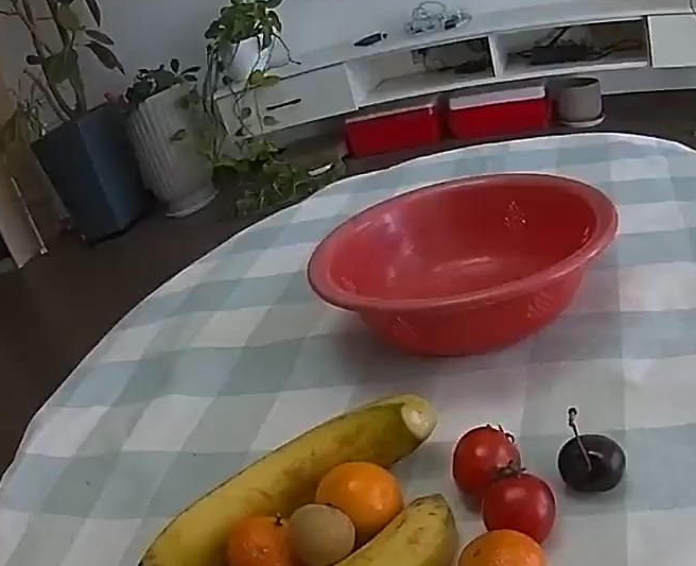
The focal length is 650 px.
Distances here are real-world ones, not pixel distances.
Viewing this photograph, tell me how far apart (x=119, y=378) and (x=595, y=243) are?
37.3 cm

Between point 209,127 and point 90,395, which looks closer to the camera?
point 90,395

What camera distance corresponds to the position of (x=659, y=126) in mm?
1911

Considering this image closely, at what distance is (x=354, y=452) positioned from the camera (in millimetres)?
303

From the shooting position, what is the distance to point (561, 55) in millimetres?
2034

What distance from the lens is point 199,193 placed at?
250.5 centimetres

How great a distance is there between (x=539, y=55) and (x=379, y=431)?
2.064 meters

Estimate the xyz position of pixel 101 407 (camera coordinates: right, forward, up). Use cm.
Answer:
(-19.6, 47.8, -8.5)

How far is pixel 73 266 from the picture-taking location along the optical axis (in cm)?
259.8

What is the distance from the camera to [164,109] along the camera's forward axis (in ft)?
7.623

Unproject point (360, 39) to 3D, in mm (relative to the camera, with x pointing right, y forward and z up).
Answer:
(2, 2312, 903)

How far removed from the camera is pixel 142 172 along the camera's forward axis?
2496 millimetres

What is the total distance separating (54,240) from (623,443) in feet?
10.429

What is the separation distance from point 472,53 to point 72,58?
1566 mm

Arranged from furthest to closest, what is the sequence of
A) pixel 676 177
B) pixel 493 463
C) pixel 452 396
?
pixel 676 177 > pixel 452 396 > pixel 493 463

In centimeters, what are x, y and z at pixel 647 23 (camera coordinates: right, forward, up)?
(83.8, 172.4, 83.1)

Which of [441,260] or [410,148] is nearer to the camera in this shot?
[441,260]

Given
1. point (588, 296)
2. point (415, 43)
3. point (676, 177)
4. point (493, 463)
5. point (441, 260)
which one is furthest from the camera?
point (415, 43)

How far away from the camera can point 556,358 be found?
0.346 m

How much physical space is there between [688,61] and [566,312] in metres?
1.759

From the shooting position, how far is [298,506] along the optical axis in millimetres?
299

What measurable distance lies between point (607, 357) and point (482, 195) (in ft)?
0.585

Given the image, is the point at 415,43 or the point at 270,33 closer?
the point at 415,43
